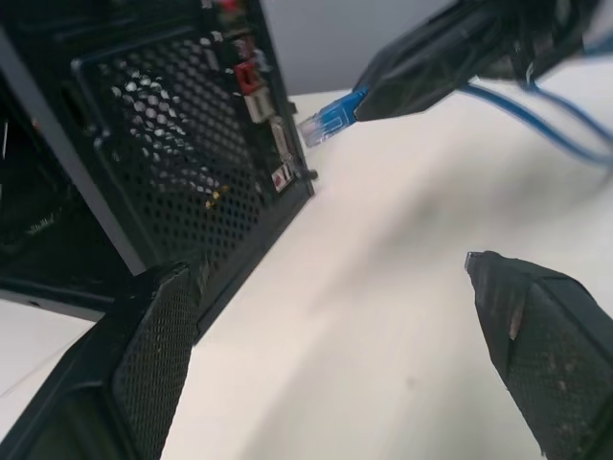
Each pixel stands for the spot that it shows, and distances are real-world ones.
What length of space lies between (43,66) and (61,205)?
15.0cm

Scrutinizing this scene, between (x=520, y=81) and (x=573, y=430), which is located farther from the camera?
(x=520, y=81)

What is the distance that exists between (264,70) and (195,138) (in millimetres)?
96

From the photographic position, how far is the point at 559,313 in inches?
2.60

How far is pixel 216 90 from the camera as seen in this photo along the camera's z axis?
0.242 meters

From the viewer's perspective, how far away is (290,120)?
0.324 m

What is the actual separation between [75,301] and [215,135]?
0.557 ft

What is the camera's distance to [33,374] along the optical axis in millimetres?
254

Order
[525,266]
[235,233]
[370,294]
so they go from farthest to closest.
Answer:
[235,233] > [370,294] > [525,266]

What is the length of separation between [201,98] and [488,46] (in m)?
0.161

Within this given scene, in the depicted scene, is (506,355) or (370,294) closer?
(506,355)

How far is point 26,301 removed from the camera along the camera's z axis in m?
0.316

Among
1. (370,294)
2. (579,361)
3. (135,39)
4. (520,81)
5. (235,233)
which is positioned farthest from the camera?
(235,233)

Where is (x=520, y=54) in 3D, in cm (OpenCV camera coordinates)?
(8.5, -7.2, 14.8)

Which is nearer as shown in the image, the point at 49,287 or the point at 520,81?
the point at 520,81

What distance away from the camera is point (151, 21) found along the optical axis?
0.651ft

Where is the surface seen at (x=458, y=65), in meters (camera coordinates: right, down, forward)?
(0.058, -0.064, 0.142)

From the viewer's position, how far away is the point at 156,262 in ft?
0.679

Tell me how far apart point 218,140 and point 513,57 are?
171 mm

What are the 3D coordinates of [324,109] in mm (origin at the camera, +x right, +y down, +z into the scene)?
(7, -51, 157)

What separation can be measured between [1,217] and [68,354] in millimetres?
244

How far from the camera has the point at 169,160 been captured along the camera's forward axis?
0.212 m

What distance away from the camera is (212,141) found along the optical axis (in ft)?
0.791
